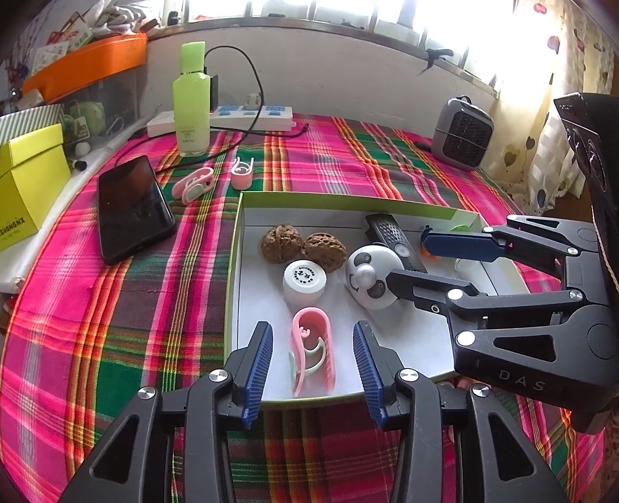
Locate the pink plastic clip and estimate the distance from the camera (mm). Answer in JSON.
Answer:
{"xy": [312, 350], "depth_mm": 126}

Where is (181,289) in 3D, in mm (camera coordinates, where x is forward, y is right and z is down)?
(155, -89, 25)

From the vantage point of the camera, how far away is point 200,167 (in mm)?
265

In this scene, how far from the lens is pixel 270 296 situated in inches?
6.30

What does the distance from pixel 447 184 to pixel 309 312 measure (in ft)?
1.08

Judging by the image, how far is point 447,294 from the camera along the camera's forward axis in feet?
0.33

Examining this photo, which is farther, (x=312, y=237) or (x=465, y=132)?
(x=465, y=132)

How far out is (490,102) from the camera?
497 millimetres

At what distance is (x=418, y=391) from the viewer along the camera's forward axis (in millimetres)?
64

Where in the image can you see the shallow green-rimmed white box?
(234,273)

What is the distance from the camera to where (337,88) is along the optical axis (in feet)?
1.59

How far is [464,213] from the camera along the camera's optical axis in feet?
0.71

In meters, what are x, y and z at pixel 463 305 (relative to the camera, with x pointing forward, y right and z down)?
(0.089, 0.066, 0.022)

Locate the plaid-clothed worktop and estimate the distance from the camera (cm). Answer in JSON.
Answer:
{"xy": [111, 334], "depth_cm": 12.1}

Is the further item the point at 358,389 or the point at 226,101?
the point at 226,101

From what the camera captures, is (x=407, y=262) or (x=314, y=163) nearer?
(x=407, y=262)

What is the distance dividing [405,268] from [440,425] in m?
0.12

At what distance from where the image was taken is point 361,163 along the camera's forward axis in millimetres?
318

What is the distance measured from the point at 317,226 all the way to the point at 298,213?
0.83 inches

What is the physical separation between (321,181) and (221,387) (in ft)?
0.78
